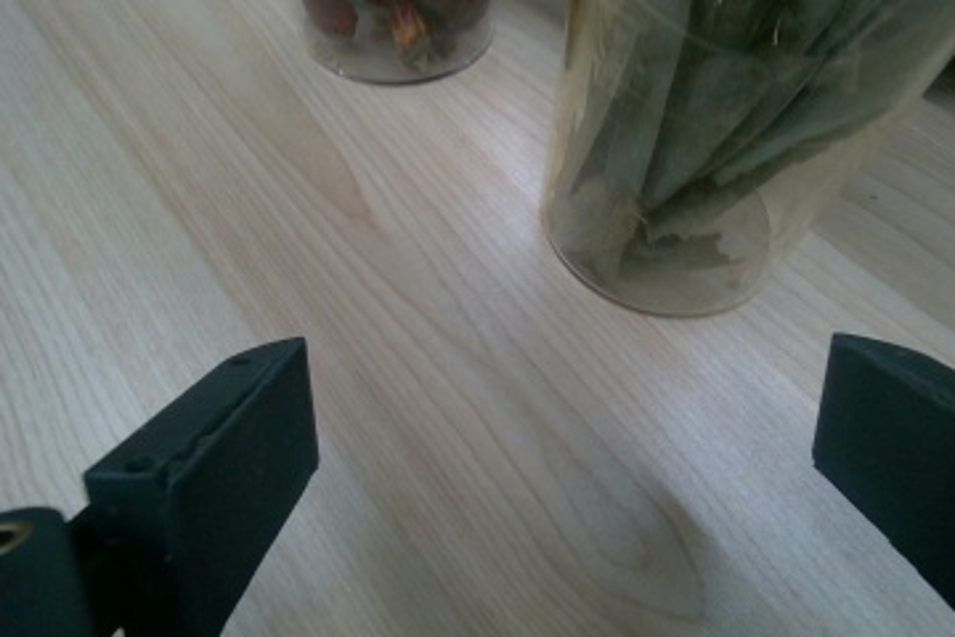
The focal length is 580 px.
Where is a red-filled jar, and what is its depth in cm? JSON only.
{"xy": [385, 41], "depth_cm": 16.5}
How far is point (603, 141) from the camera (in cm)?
11.4
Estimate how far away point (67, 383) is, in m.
0.126
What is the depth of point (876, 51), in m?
0.082
